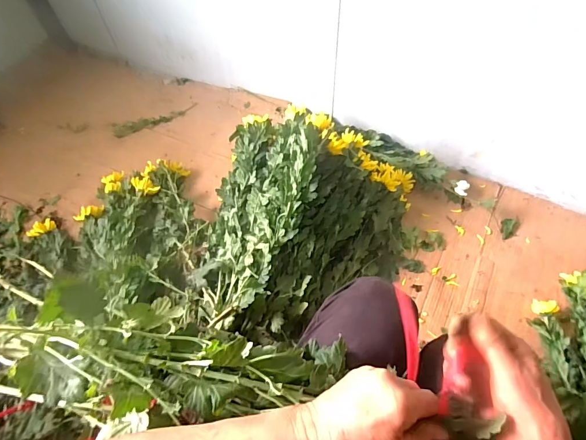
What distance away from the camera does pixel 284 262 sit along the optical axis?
0.795 meters

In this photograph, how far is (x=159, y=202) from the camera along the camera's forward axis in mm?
987

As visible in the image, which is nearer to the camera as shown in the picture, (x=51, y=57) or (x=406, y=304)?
(x=406, y=304)

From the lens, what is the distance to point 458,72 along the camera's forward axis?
3.085 ft

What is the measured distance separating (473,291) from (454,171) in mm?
390

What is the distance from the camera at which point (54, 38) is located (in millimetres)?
1548

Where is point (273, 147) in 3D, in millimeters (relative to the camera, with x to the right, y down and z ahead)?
(-52, -197, 963)

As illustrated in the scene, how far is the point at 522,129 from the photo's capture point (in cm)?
95.3

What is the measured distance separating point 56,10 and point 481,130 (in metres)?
1.633

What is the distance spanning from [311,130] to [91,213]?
66.0cm

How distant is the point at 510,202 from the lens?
1.027 m

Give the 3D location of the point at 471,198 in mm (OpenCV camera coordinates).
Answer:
(527, -62, 1031)

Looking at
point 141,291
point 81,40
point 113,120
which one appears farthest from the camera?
point 81,40

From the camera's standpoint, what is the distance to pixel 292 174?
0.817 metres

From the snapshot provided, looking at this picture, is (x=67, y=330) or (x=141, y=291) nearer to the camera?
(x=67, y=330)

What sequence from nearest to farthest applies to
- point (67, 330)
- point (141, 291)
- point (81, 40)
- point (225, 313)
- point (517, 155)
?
point (67, 330)
point (225, 313)
point (141, 291)
point (517, 155)
point (81, 40)

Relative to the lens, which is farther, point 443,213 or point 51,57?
point 51,57

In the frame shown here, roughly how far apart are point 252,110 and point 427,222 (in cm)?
70.5

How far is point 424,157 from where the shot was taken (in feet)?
3.458

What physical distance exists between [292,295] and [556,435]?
55.6 centimetres

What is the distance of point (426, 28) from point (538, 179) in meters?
0.544

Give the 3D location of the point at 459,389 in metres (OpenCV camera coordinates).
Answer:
(0.151, 0.153, 0.316)

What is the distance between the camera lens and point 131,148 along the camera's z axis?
3.879 feet
